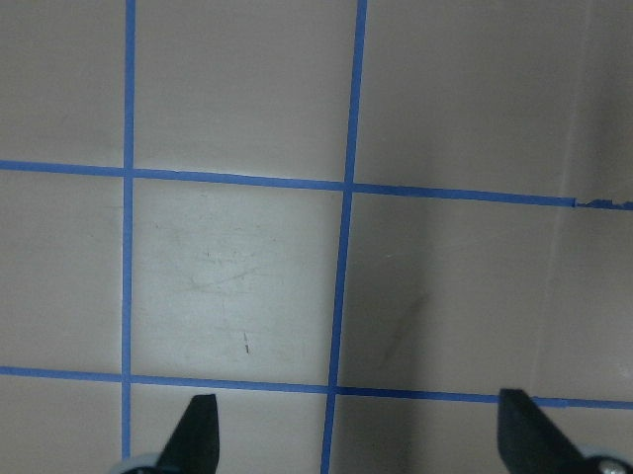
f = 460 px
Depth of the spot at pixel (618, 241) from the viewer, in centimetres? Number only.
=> 51.9
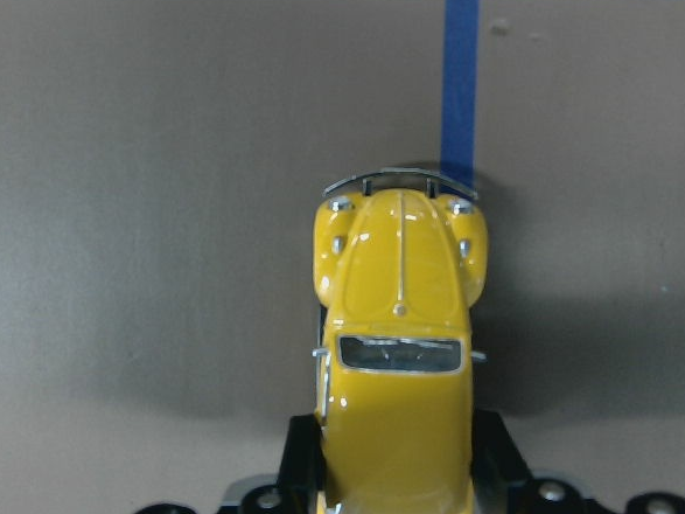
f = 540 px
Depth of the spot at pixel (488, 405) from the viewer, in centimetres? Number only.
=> 17.1
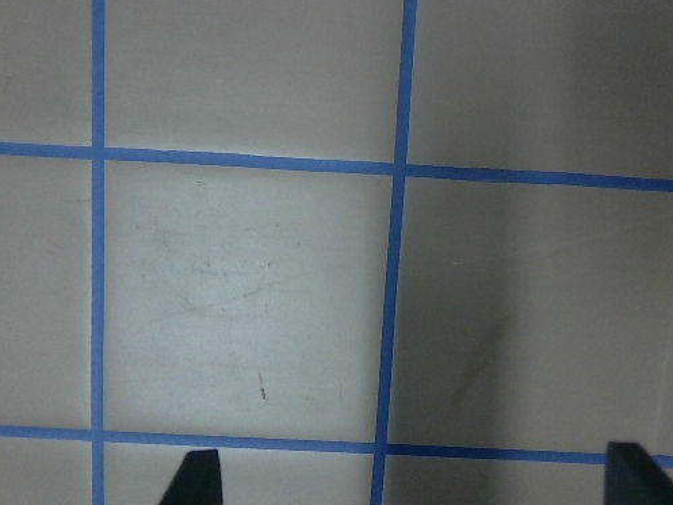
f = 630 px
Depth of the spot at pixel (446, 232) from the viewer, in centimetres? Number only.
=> 50.7
